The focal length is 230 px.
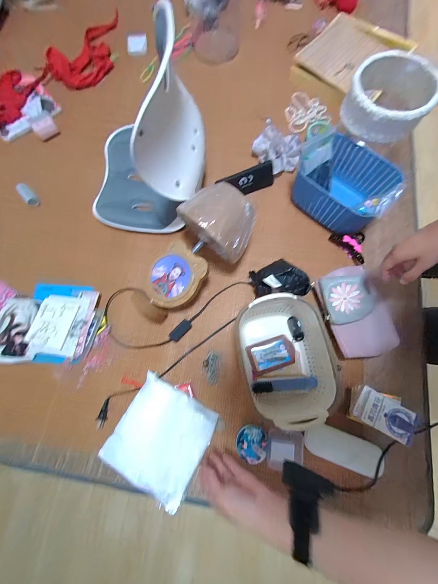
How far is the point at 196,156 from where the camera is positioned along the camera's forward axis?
21.58 inches

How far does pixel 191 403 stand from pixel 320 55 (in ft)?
3.491

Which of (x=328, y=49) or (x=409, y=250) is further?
(x=328, y=49)

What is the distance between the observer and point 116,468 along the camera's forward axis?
0.469 metres

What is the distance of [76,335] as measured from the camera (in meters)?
0.550

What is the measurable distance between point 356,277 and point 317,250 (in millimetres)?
140

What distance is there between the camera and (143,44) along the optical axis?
2.457ft

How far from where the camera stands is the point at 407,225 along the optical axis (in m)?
0.590

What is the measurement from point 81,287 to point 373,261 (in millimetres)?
772

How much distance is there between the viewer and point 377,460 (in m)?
0.448

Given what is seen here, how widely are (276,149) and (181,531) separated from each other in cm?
188.1

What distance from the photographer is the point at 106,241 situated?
2.100 feet

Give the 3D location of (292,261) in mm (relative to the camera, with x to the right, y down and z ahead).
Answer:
(204, -84, 632)

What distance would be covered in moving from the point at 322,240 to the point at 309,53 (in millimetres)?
602

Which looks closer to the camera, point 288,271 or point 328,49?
point 288,271

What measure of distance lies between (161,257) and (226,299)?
19.4 cm

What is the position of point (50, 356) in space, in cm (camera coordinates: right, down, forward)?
(-39.9, 15.4, 54.1)

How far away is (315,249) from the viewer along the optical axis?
630 millimetres

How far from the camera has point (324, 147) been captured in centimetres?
56.5

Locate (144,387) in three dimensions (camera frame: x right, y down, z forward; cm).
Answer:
(-16.4, 20.9, 50.0)

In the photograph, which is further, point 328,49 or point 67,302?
point 328,49

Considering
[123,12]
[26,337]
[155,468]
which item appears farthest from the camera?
[123,12]

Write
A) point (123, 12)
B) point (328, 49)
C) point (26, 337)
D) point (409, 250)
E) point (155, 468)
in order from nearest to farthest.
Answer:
1. point (409, 250)
2. point (155, 468)
3. point (26, 337)
4. point (328, 49)
5. point (123, 12)
